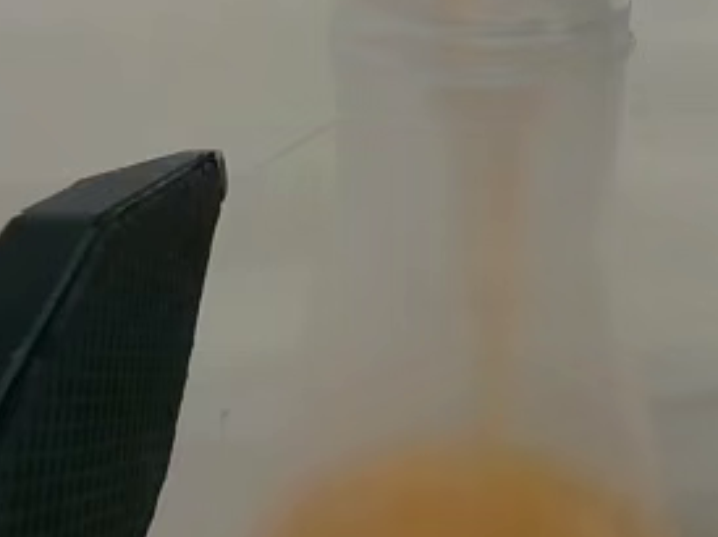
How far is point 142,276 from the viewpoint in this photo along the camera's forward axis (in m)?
0.083

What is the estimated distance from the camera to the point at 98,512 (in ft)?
0.250

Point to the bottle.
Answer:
(480, 362)

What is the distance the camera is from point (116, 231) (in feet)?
0.257

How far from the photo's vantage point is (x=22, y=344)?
2.65 inches

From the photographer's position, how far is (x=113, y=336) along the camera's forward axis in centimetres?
7.7

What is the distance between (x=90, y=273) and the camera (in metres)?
0.074

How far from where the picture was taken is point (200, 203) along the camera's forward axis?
0.323ft
